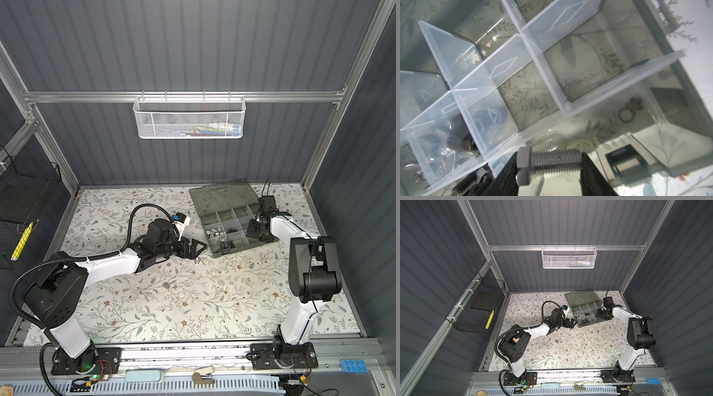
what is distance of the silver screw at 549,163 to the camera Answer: About 7.7 centimetres
